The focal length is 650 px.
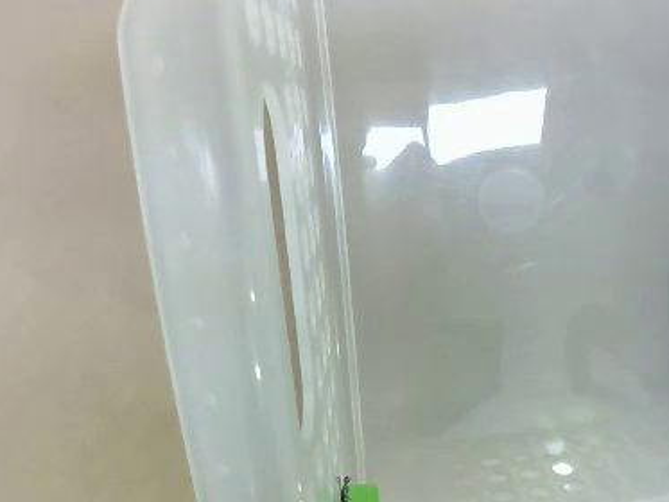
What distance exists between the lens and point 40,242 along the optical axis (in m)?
0.180

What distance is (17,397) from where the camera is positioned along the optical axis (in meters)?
0.194

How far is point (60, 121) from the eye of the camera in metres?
0.170

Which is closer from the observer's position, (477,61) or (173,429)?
(477,61)

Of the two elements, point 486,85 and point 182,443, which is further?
point 182,443

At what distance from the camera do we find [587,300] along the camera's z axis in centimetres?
16.7

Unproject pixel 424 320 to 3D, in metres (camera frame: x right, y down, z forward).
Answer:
(0.024, 0.018, 0.171)

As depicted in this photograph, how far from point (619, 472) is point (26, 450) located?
0.197 metres

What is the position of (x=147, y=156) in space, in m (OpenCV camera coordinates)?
(-0.020, -0.011, 0.070)

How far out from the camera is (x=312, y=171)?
156mm

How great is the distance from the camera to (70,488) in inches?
7.95

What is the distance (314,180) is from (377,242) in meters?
0.024

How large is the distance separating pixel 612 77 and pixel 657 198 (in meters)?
0.034

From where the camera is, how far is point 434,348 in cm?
17.3

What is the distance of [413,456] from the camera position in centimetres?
18.2

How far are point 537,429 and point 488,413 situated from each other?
0.053ft

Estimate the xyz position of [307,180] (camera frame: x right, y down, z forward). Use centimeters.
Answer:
(-0.6, -1.7, 15.3)

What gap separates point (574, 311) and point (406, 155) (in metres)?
0.062

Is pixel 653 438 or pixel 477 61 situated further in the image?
pixel 653 438

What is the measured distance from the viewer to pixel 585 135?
15.5 cm
